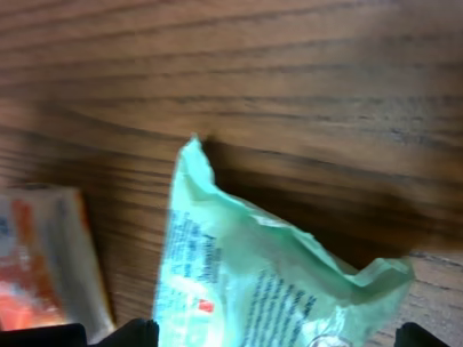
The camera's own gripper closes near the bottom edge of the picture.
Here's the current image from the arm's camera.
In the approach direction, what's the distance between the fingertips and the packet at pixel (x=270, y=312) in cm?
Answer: 1.2 cm
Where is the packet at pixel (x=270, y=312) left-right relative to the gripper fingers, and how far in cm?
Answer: 0.2 cm to the left
